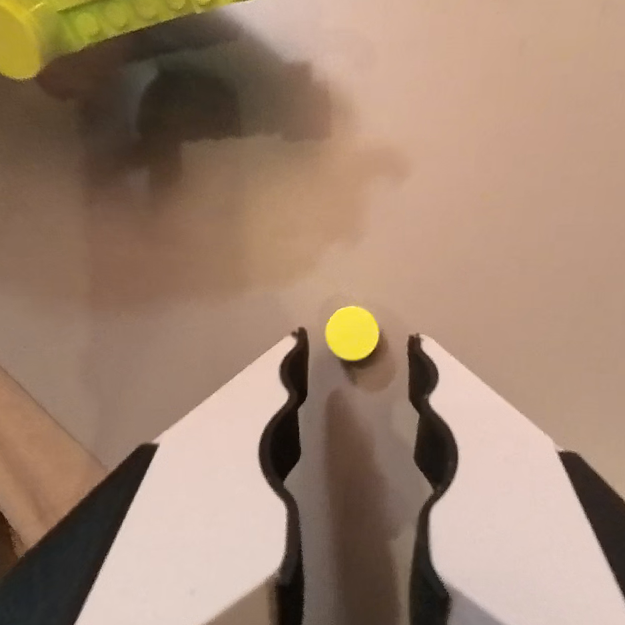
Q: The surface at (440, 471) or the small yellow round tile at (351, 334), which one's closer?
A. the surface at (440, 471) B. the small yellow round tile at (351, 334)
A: A
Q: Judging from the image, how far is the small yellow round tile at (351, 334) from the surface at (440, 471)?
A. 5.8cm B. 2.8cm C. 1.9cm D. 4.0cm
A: A
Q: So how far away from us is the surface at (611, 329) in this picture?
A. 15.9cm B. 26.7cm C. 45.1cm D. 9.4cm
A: A
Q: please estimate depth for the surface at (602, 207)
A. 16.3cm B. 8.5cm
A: A
